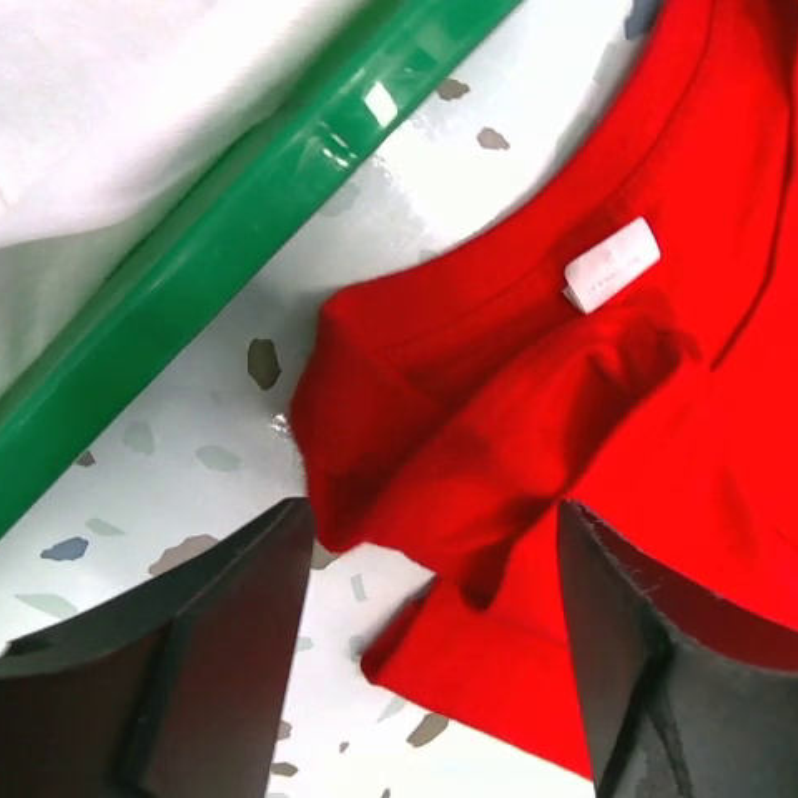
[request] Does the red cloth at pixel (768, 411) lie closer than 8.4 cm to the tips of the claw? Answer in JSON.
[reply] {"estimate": false}
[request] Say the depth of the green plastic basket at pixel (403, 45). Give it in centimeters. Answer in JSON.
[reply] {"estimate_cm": 9}
